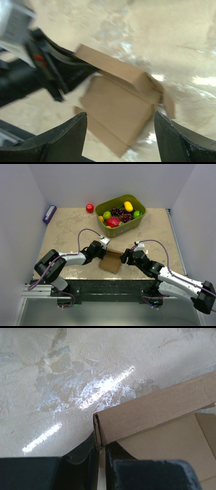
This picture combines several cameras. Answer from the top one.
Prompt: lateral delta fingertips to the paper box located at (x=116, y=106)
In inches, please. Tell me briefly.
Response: 0.3 inches left or so.

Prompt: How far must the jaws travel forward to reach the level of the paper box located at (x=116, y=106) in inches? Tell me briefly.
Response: 3.4 inches.

